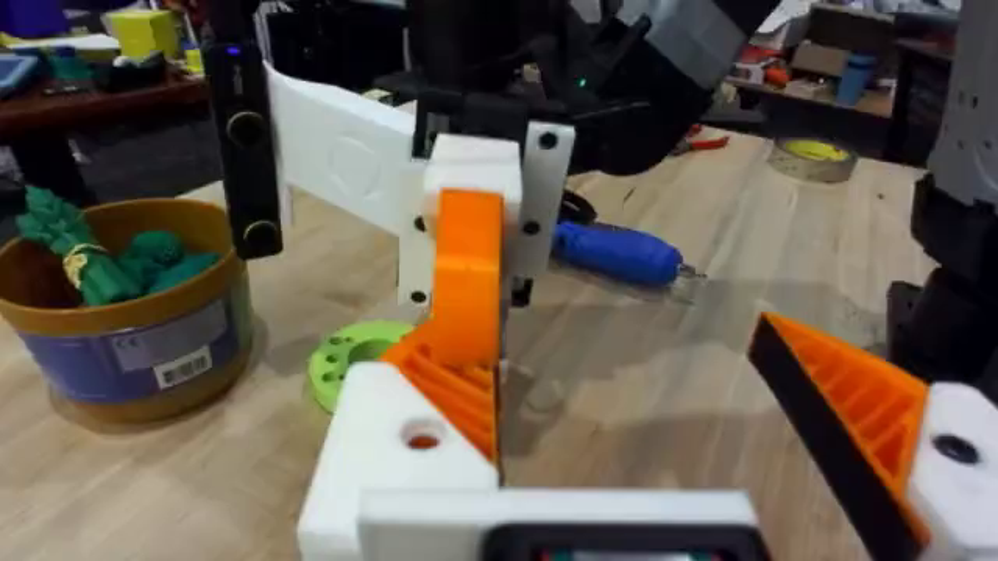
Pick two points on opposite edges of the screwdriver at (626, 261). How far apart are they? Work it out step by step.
True size ≈ 4.6 cm
Edges: (622, 281), (634, 231)
Size in pixels = √((634 - 622)² + (281 - 231)²) = 51 px
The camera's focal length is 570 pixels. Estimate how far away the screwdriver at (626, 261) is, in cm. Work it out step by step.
Distance = focal length × true size / size in pixels = 570 × 4.6 / 51 = 51.4 cm
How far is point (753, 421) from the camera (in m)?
0.387
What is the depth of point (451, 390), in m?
0.118
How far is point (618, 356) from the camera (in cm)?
43.8
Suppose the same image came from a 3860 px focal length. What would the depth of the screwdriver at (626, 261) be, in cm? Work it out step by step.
Distance = focal length × true size / size in pixels = 3860 × 4.6 / 51 = 348.2 cm
